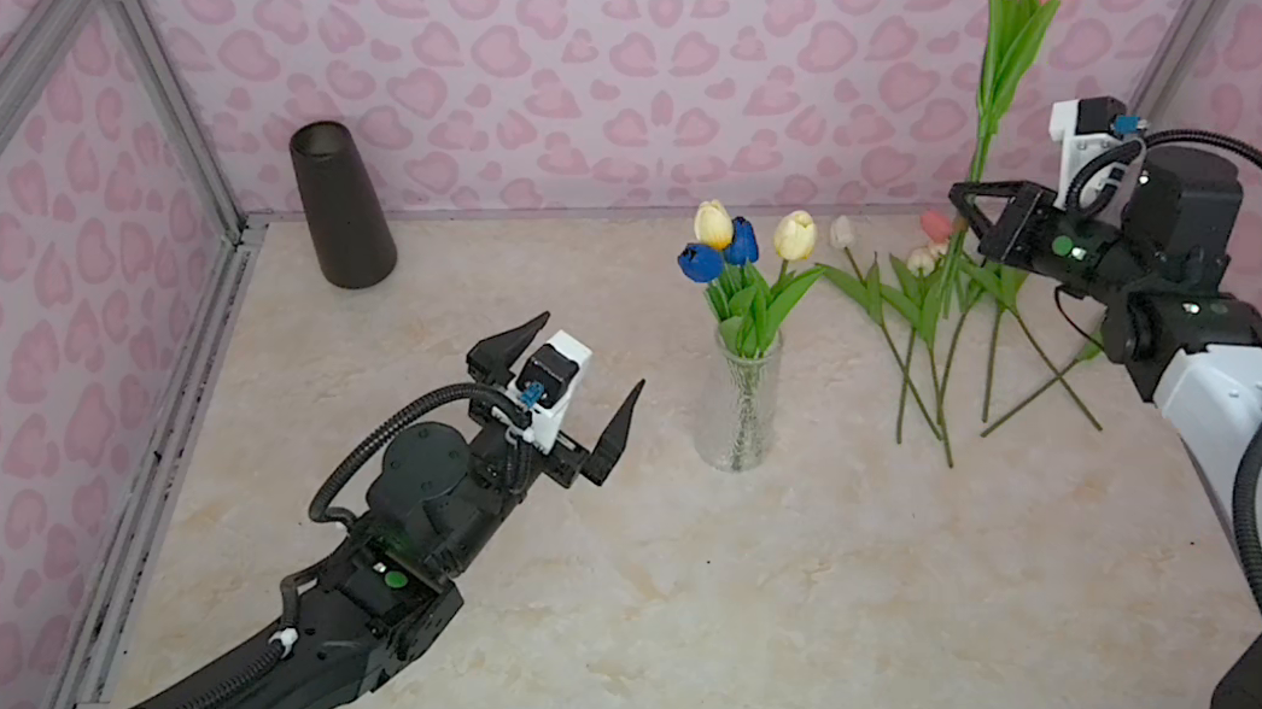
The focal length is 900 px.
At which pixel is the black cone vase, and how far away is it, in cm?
(357, 248), 111.9 cm
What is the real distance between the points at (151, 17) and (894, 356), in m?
0.937
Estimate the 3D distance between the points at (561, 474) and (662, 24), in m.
0.578
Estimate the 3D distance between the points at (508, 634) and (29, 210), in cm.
61.3
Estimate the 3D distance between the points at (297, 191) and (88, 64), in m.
0.242
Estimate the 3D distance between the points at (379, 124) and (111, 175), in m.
0.307
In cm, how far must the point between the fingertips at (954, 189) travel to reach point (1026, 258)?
10.5
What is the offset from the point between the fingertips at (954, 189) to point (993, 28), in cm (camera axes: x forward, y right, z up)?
-4.3, 1.7, 13.2
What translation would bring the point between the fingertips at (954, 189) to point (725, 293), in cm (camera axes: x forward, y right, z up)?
2.7, -20.2, -9.3
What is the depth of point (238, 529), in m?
0.938
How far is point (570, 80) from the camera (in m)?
1.104
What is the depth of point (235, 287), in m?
1.174
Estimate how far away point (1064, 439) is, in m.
1.015
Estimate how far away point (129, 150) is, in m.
1.035
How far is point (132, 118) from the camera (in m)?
1.038
